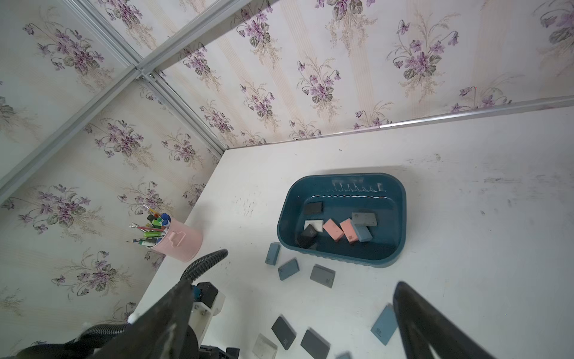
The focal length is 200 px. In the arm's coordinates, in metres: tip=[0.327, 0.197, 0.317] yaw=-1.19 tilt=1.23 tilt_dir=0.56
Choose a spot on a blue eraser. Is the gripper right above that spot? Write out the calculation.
Blue eraser: pixel (273, 248)
Spot straight below the gripper: (384, 344)
Gap right in the image ≈ -0.198 m
Gap up in the image ≈ 0.173 m
Image right, in the arm's axes = (cos(yaw), sin(yaw)) = (cos(-1.19), sin(-1.19)) = (0.372, -0.928)
Image up, in the arm's axes = (-sin(yaw), cos(yaw)) = (0.928, 0.372)
Move = gap right · image right + gap up · image up = -0.198 · (0.372, -0.928) + 0.173 · (0.928, 0.372) = (0.087, 0.248) m
Target = tip + move = (0.327, 0.197) + (0.087, 0.248) = (0.414, 0.445) m
Distance to move = √(0.087² + 0.248²) = 0.263 m
Lined up (within 0.02 m)? 0.263 ≥ 0.02, so no
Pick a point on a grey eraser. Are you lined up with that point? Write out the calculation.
Grey eraser: pixel (321, 274)
Spot straight below the gripper: (384, 344)
Gap right in the image ≈ -0.086 m
Gap up in the image ≈ 0.103 m
Image right, in the arm's axes = (cos(yaw), sin(yaw)) = (cos(-1.19), sin(-1.19)) = (0.372, -0.928)
Image up, in the arm's axes = (-sin(yaw), cos(yaw)) = (0.928, 0.372)
Move = gap right · image right + gap up · image up = -0.086 · (0.372, -0.928) + 0.103 · (0.928, 0.372) = (0.064, 0.118) m
Target = tip + move = (0.327, 0.197) + (0.064, 0.118) = (0.391, 0.315) m
Distance to move = √(0.064² + 0.118²) = 0.134 m
Lined up (within 0.02 m)? 0.134 ≥ 0.02, so no
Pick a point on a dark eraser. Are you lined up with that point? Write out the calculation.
Dark eraser: pixel (282, 329)
Spot straight below the gripper: (384, 344)
Gap right in the image ≈ -0.173 m
Gap up in the image ≈ 0.024 m
Image right, in the arm's axes = (cos(yaw), sin(yaw)) = (cos(-1.19), sin(-1.19)) = (0.372, -0.928)
Image up, in the arm's axes = (-sin(yaw), cos(yaw)) = (0.928, 0.372)
Move = gap right · image right + gap up · image up = -0.173 · (0.372, -0.928) + 0.024 · (0.928, 0.372) = (-0.042, 0.169) m
Target = tip + move = (0.327, 0.197) + (-0.042, 0.169) = (0.285, 0.366) m
Distance to move = √((-0.042)² + 0.169²) = 0.174 m
Lined up (within 0.02 m)? 0.174 ≥ 0.02, so no
